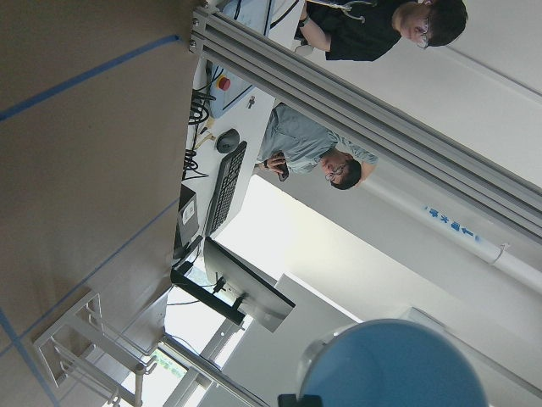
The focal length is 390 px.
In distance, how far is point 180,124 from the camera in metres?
0.69

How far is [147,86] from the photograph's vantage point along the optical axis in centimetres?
54.8

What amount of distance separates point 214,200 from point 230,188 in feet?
0.33

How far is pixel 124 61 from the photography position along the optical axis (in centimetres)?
48.0

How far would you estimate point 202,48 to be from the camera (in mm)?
568

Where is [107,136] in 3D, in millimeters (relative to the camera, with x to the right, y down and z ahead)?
(-222, -93, 531)

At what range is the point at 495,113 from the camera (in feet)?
7.39

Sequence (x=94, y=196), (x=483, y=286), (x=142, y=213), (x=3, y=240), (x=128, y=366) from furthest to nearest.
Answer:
(x=483, y=286)
(x=142, y=213)
(x=128, y=366)
(x=94, y=196)
(x=3, y=240)

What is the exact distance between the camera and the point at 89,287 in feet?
2.38

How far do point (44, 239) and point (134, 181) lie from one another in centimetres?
17.2

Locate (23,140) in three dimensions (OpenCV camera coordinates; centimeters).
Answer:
(-26.0, -6.9, 41.1)

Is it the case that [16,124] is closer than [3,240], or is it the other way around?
[16,124]

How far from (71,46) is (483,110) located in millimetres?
2390

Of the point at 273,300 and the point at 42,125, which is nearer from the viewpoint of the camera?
the point at 42,125

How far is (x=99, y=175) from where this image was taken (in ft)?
1.86

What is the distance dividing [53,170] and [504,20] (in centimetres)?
225.3

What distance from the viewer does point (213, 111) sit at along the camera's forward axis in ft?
3.13

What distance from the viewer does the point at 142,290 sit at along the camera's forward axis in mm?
996

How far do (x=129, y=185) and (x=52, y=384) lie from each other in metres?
0.49

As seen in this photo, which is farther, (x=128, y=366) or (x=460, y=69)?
(x=460, y=69)

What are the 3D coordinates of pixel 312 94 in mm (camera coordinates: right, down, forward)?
(54, -146, 519)

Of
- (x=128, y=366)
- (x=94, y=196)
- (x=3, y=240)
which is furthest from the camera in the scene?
(x=128, y=366)

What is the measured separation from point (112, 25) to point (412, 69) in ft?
7.36
